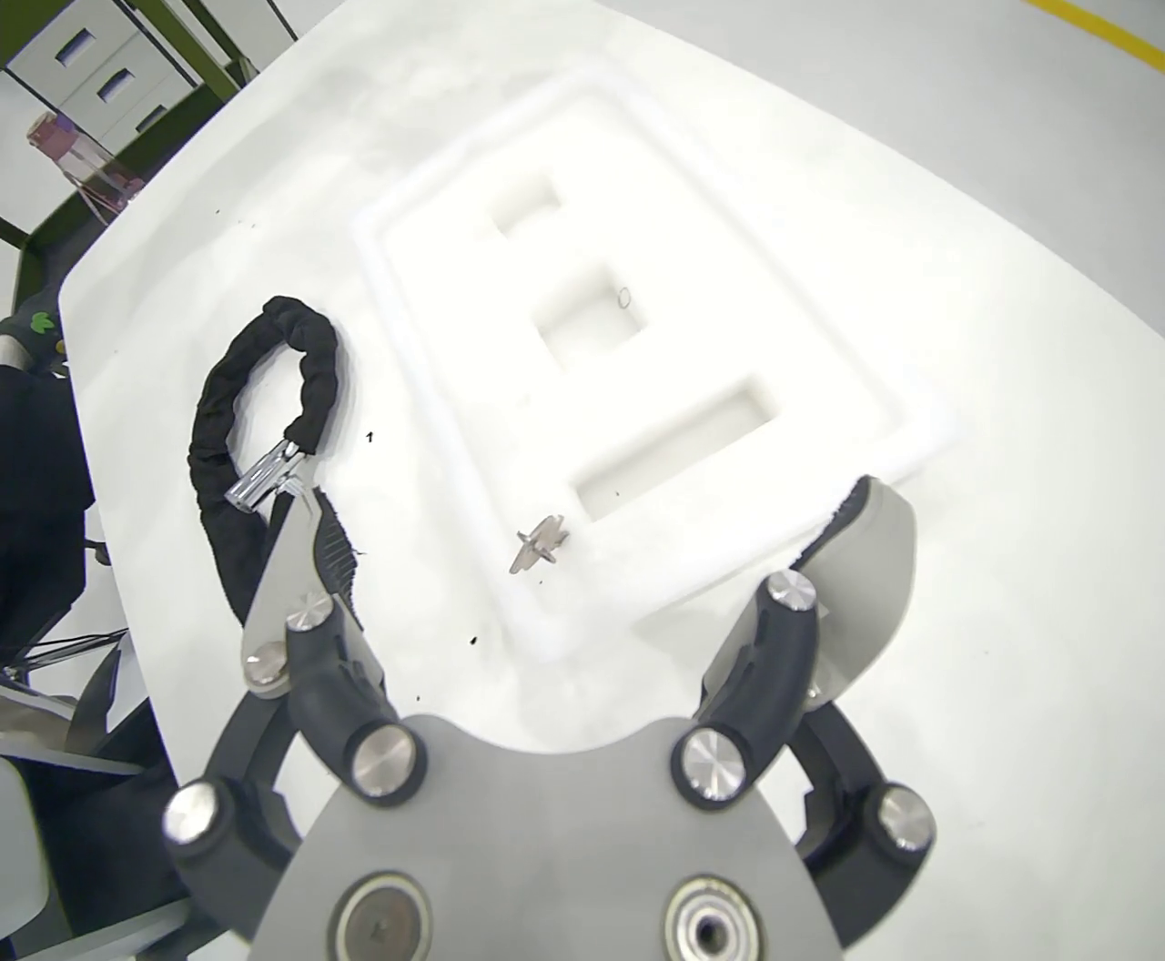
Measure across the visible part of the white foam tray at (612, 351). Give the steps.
Real span: about 21.2 cm
Edge pixels: (438, 454), (792, 238)
Apparent span = sqrt((792 - 438)^2 + (454 - 238)^2) = 415 px
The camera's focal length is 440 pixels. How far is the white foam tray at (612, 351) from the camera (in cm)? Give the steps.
Distance = focal length * real span / apparent span = 440 * 21.2 / 415 = 22.5 cm
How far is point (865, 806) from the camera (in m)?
0.064
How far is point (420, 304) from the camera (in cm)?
25.1
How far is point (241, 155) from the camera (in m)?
0.412
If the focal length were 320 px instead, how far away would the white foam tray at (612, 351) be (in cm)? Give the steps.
Distance = focal length * real span / apparent span = 320 * 21.2 / 415 = 16.3 cm
